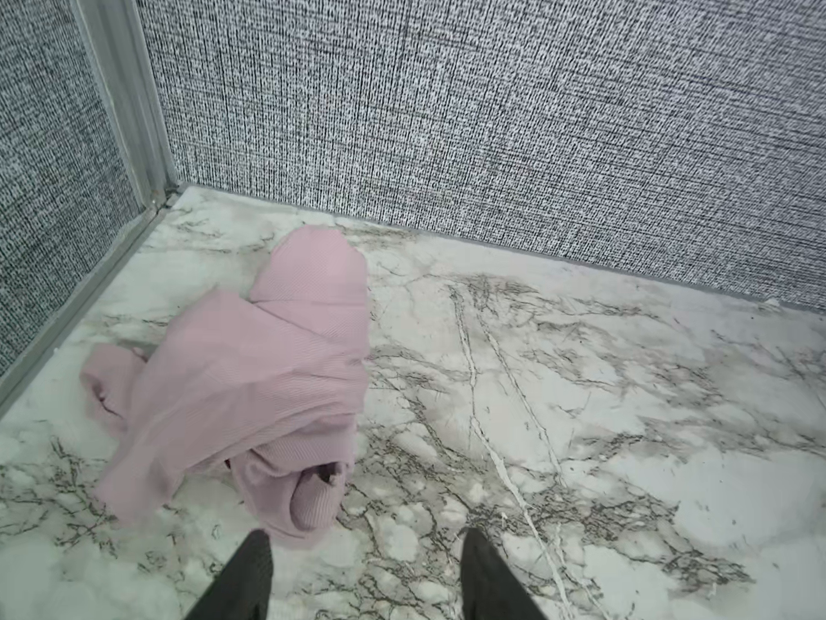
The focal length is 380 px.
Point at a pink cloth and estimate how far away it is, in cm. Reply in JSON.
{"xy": [247, 389], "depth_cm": 23.4}
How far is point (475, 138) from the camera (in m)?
0.433
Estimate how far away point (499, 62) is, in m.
0.380
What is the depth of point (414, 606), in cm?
23.2
